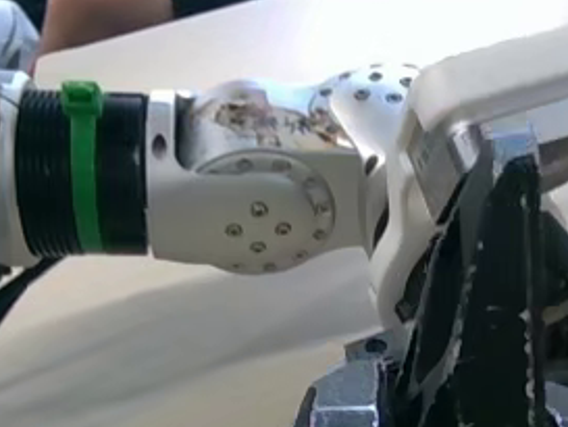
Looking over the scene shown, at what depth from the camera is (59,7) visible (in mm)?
1184

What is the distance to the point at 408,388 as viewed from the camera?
3.30 inches

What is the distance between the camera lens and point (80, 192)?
0.910ft

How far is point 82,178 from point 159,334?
0.08 metres

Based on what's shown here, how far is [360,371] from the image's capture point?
8.3 cm

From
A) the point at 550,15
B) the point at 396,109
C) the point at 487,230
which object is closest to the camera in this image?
the point at 487,230

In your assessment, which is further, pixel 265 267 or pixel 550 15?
pixel 550 15

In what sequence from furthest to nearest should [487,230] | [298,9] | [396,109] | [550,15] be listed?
[298,9], [550,15], [396,109], [487,230]

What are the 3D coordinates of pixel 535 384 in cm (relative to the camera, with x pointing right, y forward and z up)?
(2.2, 6.8, -1.5)

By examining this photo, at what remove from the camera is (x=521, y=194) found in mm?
70

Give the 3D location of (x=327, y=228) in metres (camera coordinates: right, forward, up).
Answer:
(0.016, 0.284, -0.006)

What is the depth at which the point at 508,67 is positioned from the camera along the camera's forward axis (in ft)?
0.58

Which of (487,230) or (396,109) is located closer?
(487,230)

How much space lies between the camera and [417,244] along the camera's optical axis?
22.6 cm

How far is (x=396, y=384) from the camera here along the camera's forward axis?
8.7cm

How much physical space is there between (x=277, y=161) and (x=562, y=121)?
116 millimetres

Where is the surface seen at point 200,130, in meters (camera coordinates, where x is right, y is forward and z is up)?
(-0.026, 0.282, 0.027)

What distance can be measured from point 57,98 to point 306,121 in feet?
0.27

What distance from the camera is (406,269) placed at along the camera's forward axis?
0.758 feet

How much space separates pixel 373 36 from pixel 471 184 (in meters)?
0.51

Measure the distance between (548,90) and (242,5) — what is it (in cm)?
57.1
